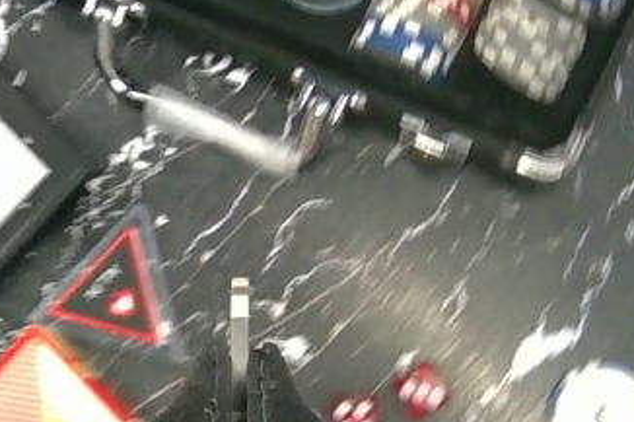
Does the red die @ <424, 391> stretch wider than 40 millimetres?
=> Nope.
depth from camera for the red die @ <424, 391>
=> 0.295 metres.
